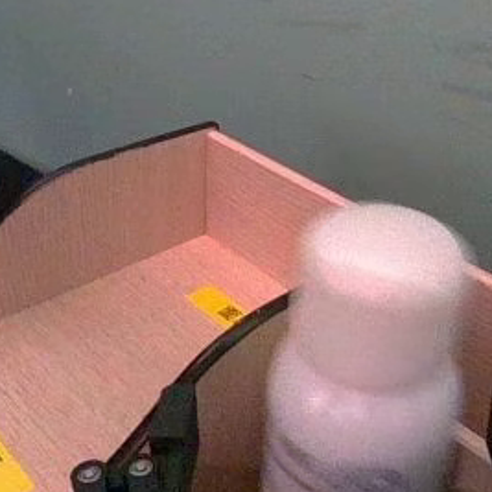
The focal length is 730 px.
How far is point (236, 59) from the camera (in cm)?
40.2
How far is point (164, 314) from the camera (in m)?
0.293
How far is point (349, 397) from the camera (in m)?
0.147
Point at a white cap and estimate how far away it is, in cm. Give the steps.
Pixel: (362, 380)
Opposite edges: (367, 387), (393, 204)
Size in pixels = sqrt((393 - 367)^2 + (387 - 204)^2) = 185 px
Actual size ≈ 4.0 cm
Distance = focal length * actual size / size in pixels = 730 * 4.0 / 185 = 15.8 cm
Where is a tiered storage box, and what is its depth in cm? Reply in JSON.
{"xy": [58, 380], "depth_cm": 25.6}
